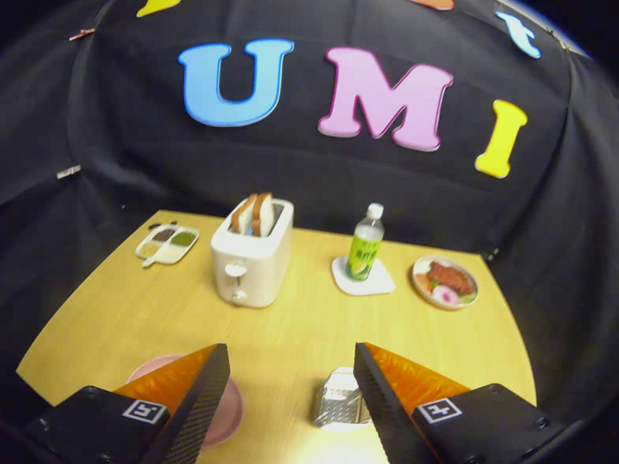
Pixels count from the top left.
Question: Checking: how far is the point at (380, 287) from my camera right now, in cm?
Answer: Looks like 58.4 cm.

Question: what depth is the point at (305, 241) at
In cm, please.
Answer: It's 75.4 cm away.

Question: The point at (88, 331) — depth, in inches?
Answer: It's 13.7 in away.

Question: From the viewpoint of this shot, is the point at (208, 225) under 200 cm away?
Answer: yes

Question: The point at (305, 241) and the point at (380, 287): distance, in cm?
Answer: Looks like 27.4 cm.

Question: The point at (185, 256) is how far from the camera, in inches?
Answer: The depth is 24.7 in.

